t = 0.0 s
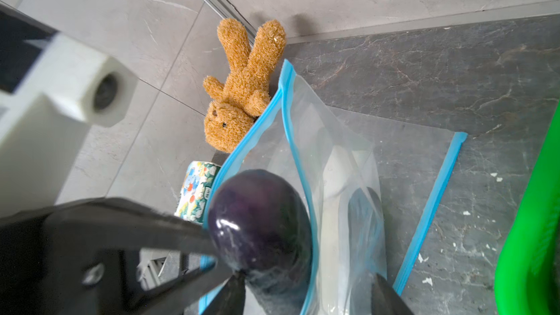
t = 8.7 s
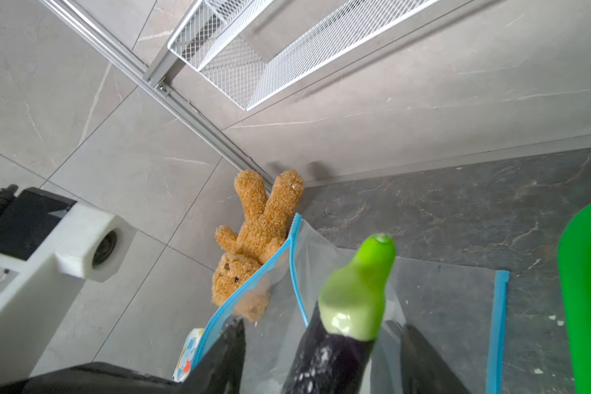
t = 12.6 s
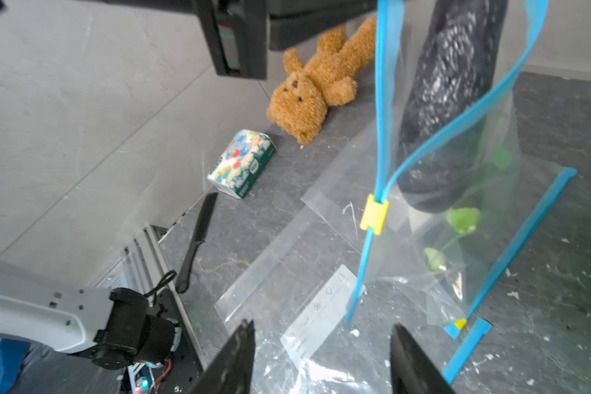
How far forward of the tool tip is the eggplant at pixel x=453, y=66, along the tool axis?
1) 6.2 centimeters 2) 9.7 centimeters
1
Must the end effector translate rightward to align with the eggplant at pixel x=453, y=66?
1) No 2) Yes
2
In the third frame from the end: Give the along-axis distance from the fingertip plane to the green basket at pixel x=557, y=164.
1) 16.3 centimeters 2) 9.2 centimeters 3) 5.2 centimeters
2
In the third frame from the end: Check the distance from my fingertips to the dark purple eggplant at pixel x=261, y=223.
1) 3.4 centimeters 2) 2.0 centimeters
1
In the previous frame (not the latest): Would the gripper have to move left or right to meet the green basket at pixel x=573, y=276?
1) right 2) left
1
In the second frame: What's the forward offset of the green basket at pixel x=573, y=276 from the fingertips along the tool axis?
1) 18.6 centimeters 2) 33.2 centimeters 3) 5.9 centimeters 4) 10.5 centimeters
4
